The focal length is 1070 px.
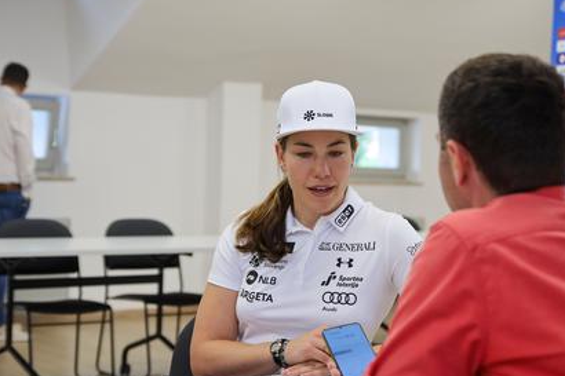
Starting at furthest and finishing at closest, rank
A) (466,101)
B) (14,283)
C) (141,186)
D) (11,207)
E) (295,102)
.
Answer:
(141,186), (11,207), (14,283), (295,102), (466,101)

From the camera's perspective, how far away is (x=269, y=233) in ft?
8.94

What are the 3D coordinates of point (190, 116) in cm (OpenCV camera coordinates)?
(-73, -57, 848)

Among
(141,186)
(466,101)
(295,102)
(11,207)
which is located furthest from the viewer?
(141,186)

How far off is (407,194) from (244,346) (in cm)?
706

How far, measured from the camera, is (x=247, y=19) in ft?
24.8

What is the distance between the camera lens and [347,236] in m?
2.72

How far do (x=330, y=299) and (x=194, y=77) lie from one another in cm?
569

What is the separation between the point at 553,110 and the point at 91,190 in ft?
22.1

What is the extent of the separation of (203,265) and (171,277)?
12.1 inches

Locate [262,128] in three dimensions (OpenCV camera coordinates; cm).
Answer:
(-16, -48, 867)

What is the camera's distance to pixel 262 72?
831 cm

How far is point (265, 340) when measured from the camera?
8.78ft

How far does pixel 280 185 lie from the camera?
2.84 m

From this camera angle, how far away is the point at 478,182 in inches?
63.5

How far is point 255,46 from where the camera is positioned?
312 inches

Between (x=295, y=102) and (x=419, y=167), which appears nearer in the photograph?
(x=295, y=102)

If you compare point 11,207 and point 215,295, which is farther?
point 11,207

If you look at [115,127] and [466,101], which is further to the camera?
[115,127]

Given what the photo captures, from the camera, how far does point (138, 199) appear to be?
27.0 feet

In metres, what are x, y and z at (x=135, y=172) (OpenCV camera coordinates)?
(-1.13, -0.12, 8.22)

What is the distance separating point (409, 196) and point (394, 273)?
6.91m

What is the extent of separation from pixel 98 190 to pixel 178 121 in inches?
34.0
